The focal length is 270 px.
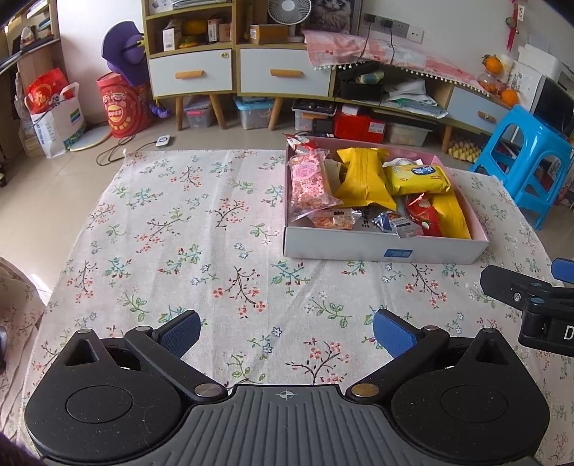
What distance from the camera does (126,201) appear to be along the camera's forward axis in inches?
13.35

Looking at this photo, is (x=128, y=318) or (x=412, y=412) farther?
(x=128, y=318)

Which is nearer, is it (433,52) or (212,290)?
(212,290)

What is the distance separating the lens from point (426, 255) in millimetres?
276

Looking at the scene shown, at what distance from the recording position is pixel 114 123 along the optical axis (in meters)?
1.04

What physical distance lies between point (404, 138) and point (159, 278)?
48.38 inches

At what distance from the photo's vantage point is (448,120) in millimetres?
972

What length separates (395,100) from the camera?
94.9cm

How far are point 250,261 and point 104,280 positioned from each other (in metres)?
0.17

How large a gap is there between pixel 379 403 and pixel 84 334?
0.341 feet

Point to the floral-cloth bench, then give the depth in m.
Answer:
(179, 229), 0.310 m

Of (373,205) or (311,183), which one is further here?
(373,205)

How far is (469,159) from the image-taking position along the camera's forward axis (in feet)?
3.69

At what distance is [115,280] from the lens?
256 mm

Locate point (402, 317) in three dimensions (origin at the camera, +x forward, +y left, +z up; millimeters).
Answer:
(244, -114, -69)

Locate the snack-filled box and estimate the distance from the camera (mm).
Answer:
[387,247], 265 mm

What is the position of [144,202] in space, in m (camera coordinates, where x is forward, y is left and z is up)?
(0.339, 0.203, 0.064)

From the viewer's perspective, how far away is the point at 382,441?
0.04 m

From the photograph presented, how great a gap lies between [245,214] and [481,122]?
1296 mm
